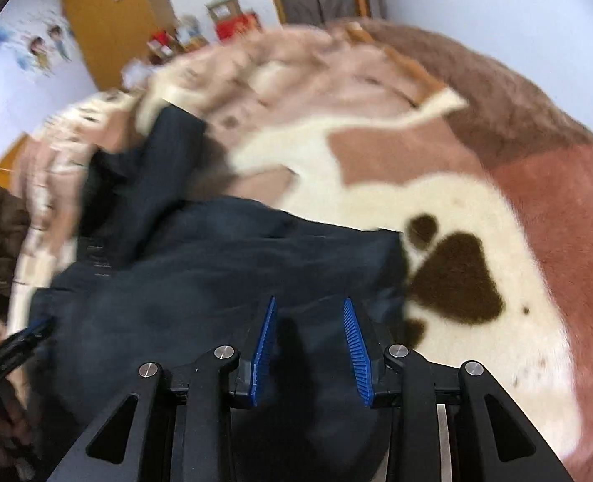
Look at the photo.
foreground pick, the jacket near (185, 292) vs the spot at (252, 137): the jacket near (185, 292)
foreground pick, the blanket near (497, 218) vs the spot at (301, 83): the blanket near (497, 218)
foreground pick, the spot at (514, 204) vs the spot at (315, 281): the spot at (315, 281)
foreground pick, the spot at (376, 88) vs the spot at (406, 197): the spot at (406, 197)
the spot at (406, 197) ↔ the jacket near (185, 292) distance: 19.2 cm
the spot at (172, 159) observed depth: 22.4 cm
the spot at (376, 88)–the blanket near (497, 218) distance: 29.7 cm
